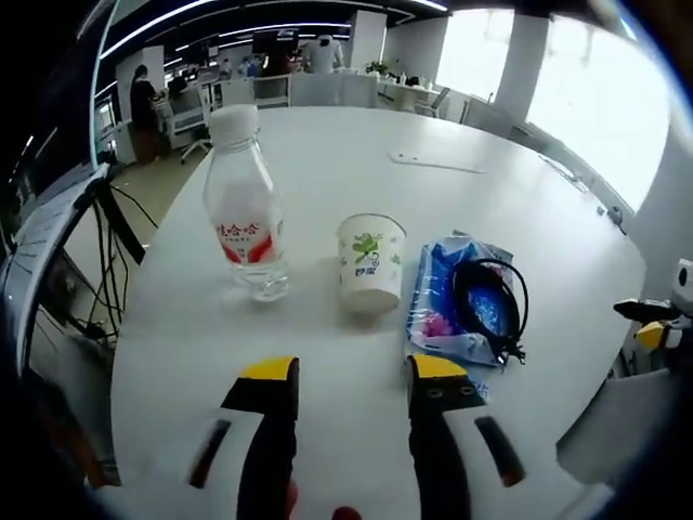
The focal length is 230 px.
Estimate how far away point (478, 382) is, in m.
0.166
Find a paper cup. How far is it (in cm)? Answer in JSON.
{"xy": [371, 238], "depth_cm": 20.5}
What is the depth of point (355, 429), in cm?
14.7
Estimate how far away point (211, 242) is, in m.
0.262
